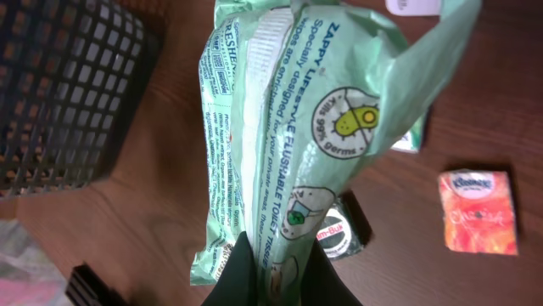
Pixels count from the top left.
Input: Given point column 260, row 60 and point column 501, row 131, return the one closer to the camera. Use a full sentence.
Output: Of point column 501, row 131 and point column 260, row 60, the one nearer the lens is point column 260, row 60.
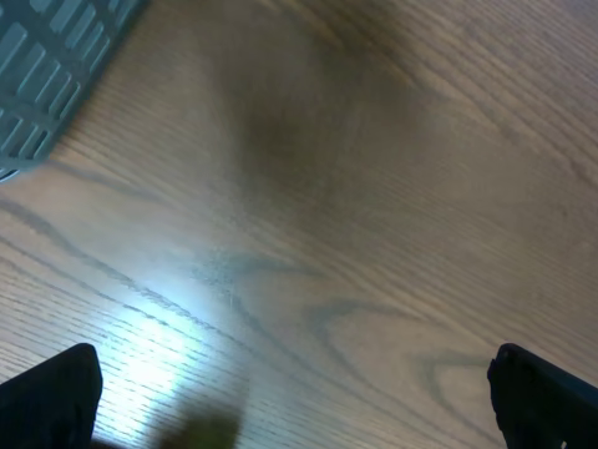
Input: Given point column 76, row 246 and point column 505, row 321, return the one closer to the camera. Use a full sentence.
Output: Of point column 505, row 321 and point column 76, row 246, the one nearer the lens is point column 76, row 246.
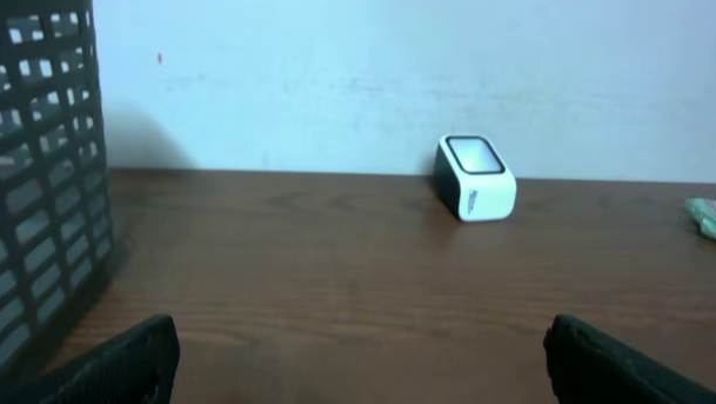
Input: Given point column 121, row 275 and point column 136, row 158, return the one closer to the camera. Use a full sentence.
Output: Of point column 136, row 158 and point column 121, row 275, the one nearer the lens is point column 121, row 275.
